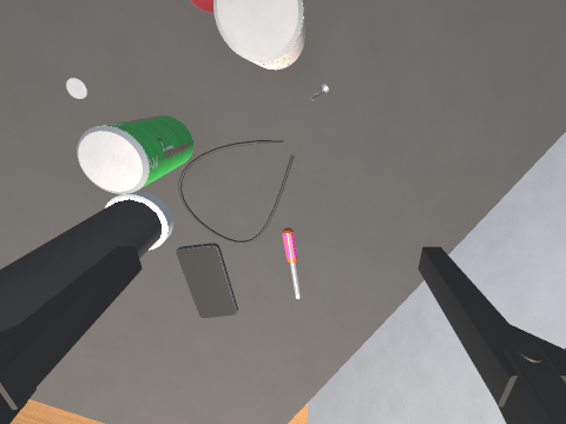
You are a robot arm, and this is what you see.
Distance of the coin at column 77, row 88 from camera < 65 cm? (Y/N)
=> Y
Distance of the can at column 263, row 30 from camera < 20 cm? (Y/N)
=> N
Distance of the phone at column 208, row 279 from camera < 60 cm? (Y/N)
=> Y
